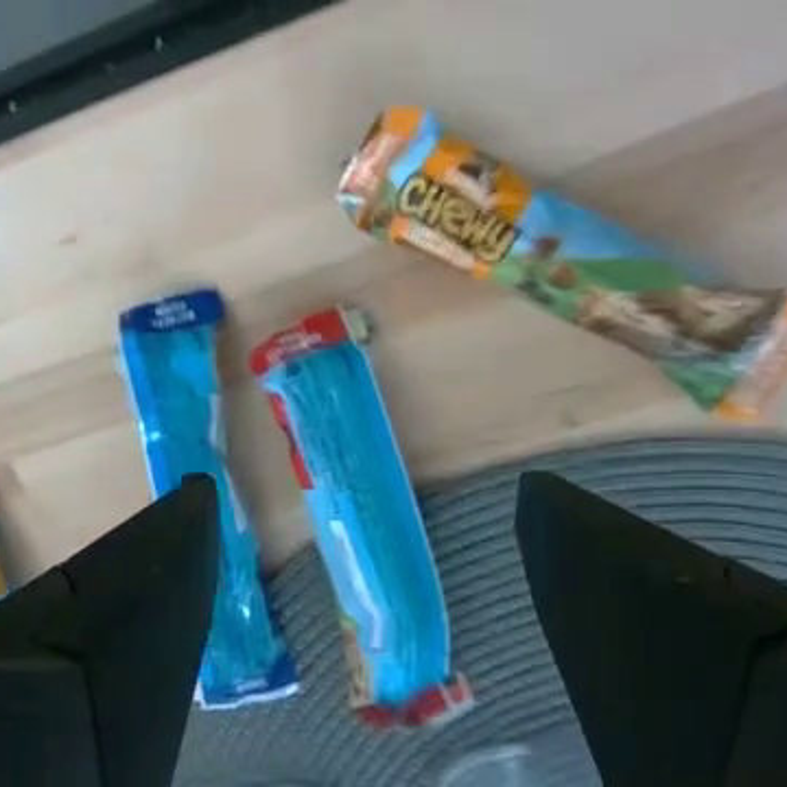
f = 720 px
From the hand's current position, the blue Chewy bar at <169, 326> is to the left.
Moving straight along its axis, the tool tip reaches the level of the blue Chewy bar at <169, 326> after 11.0 cm.
